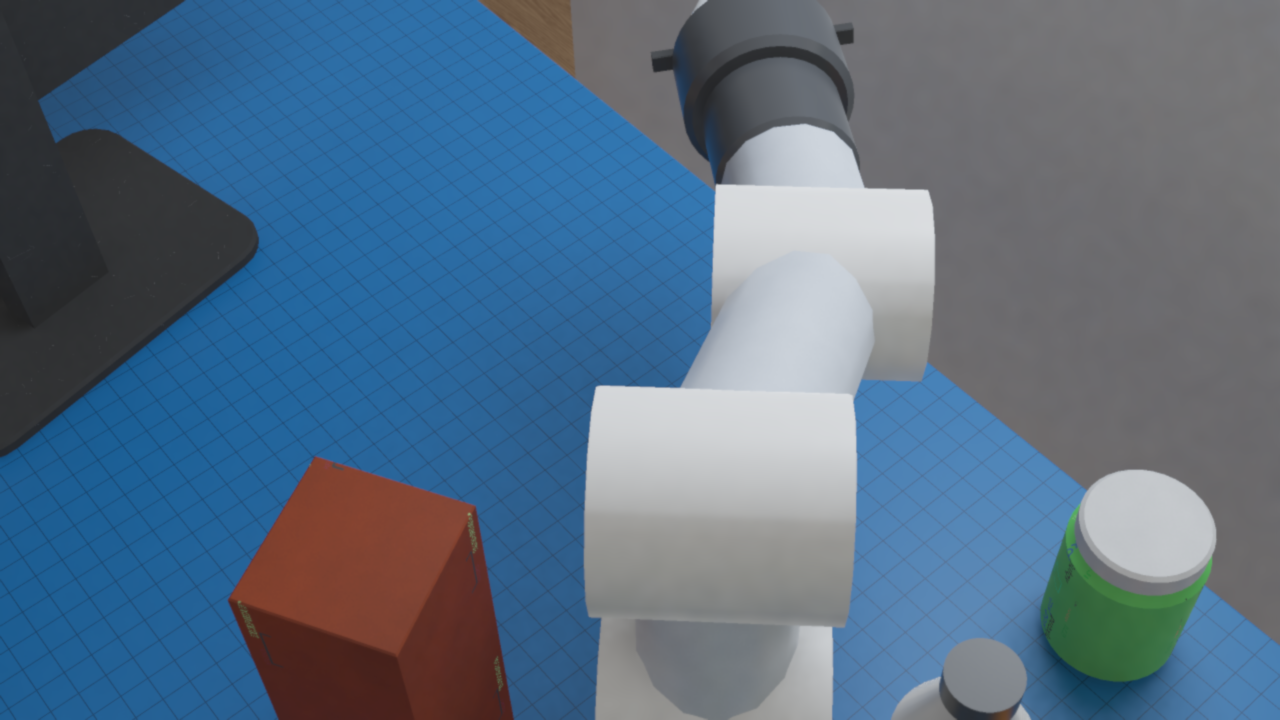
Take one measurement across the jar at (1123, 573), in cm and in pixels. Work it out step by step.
True span ≈ 6.4 cm
Opposite edges: (1061, 544), (1193, 606)
Span in pixels = √((1193 - 1061)² + (606 - 544)²) = 146 px
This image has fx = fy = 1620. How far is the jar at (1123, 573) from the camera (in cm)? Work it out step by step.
Distance from the camera = focal length × true span / span in pixels = 1620 × 6.4 / 146 = 71.0 cm
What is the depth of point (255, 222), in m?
1.00
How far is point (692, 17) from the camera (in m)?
0.78
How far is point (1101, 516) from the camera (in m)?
0.74
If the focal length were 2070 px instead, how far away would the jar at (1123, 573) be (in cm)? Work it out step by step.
Distance from the camera = focal length × true span / span in pixels = 2070 × 6.4 / 146 = 90.7 cm
